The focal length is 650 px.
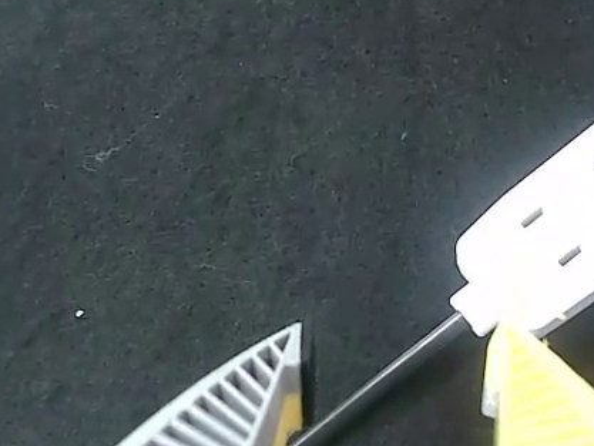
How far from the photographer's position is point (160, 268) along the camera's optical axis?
18.6 centimetres

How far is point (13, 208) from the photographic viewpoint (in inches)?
8.15

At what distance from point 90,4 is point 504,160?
0.151 meters

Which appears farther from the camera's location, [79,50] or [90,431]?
[79,50]

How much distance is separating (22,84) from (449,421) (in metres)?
0.174

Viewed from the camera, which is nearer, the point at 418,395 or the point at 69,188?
the point at 418,395

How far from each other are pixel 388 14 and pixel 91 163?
0.101 metres

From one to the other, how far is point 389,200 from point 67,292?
9.6cm

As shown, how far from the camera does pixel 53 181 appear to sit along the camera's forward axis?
0.678 feet

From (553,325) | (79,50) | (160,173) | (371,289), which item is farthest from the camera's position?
(79,50)

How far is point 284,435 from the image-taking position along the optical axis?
0.358ft

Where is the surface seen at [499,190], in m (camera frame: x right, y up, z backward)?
(0.053, 0.009, -0.167)

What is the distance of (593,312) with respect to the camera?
5.94 inches

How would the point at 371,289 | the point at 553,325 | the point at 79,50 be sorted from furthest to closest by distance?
the point at 79,50 > the point at 371,289 > the point at 553,325

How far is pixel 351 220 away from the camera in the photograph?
0.176 meters

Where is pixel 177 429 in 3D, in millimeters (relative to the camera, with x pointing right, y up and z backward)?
(-18, -31, -98)

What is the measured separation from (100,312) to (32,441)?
37 mm

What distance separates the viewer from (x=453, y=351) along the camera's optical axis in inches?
6.15

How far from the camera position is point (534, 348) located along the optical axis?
0.120 meters

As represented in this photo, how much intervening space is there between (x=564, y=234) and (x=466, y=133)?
0.047 metres

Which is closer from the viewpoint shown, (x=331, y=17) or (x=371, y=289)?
(x=371, y=289)

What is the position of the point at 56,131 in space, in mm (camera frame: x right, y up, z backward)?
(-76, 29, -213)

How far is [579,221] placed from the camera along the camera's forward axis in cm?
14.0
